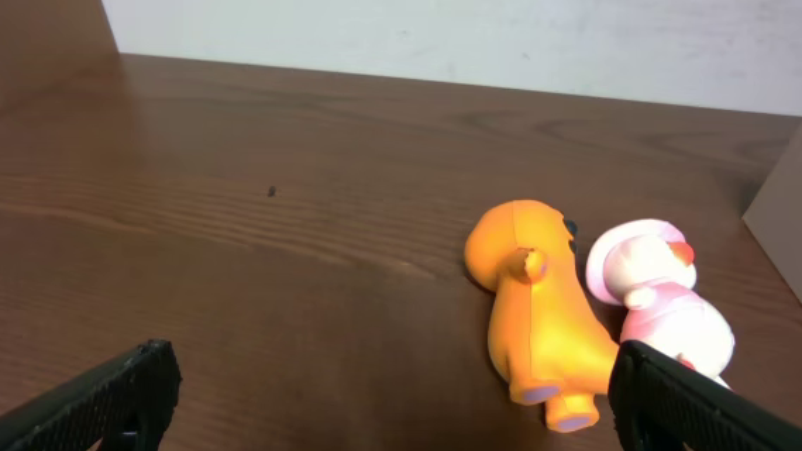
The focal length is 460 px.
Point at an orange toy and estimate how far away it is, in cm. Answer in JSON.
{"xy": [554, 350], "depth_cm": 22.3}
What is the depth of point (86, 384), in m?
0.074
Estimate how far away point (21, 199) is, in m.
0.392
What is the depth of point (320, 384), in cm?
26.0
